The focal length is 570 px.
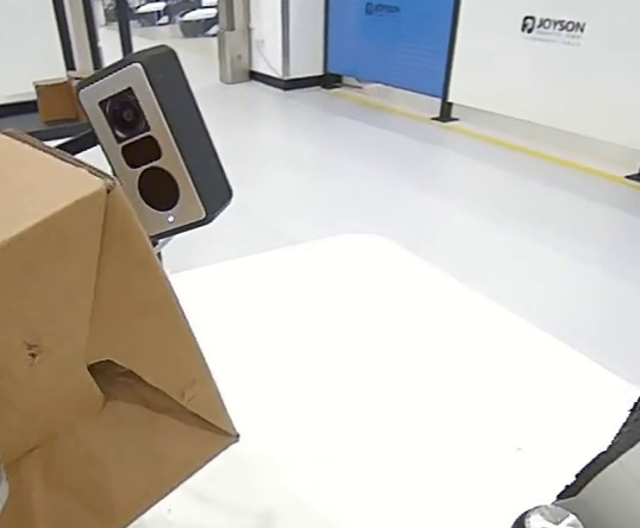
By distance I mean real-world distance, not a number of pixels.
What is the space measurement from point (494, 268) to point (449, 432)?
1.66 metres

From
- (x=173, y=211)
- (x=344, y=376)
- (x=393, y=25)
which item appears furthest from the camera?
(x=393, y=25)

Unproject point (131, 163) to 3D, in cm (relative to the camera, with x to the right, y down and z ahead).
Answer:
(-7.6, -3.7, 22.7)

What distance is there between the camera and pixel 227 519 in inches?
13.36

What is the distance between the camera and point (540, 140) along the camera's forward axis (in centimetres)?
315.7

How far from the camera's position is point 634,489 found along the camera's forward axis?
79 millimetres

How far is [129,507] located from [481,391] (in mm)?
359

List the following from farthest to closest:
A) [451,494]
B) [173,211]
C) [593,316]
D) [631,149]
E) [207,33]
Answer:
1. [207,33]
2. [631,149]
3. [593,316]
4. [451,494]
5. [173,211]

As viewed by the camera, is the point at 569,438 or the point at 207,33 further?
the point at 207,33

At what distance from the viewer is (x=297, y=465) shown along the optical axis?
0.38 meters

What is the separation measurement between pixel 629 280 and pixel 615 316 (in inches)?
10.00

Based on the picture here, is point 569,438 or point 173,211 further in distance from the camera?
point 569,438

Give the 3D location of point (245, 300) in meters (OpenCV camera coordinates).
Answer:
(-0.084, 0.041, 0.581)

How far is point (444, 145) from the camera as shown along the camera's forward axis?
126.81 inches

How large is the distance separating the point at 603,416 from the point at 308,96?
3985 millimetres

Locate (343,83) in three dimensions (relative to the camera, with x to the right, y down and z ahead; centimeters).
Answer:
(10.1, -120.4, 424.4)

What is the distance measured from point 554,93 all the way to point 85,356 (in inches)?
124.55

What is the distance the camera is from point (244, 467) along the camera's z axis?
0.38 meters

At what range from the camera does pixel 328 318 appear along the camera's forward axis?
552 millimetres

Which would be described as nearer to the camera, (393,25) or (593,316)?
(593,316)

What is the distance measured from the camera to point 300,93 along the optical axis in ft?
13.84

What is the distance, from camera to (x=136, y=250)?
12.3cm

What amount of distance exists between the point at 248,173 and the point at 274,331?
2.36m
